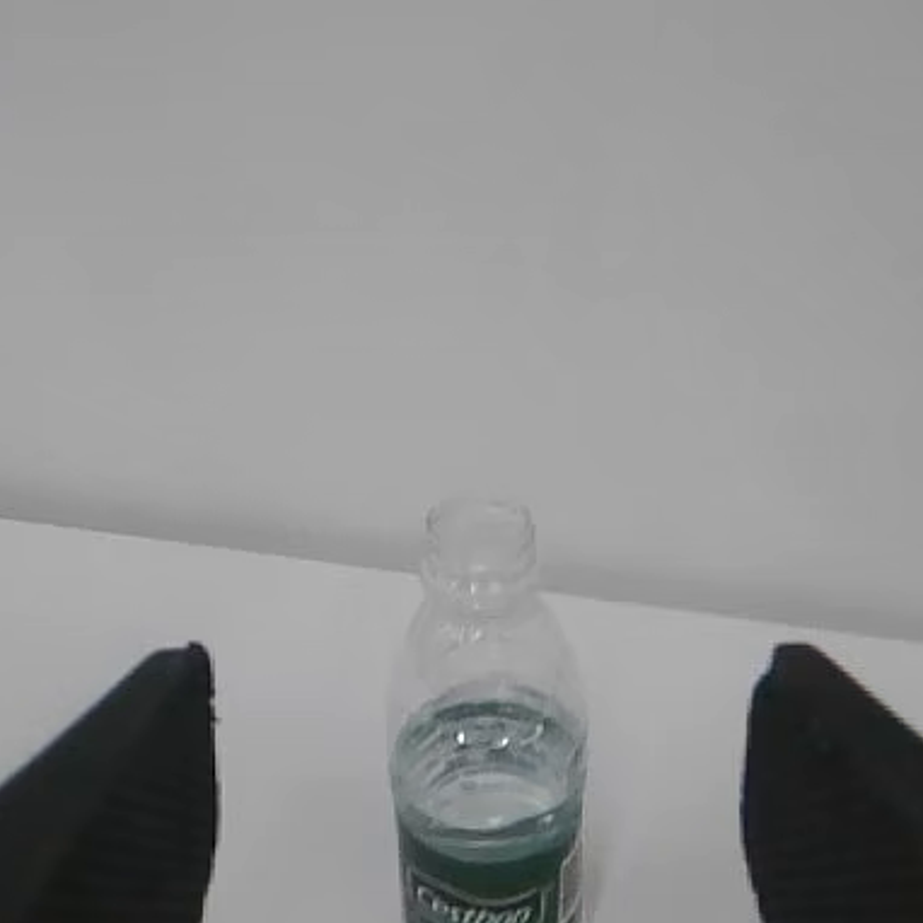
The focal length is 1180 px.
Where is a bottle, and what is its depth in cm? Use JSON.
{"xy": [491, 875], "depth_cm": 33.8}
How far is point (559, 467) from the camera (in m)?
0.551
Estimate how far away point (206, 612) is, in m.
0.566
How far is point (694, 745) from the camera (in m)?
0.478
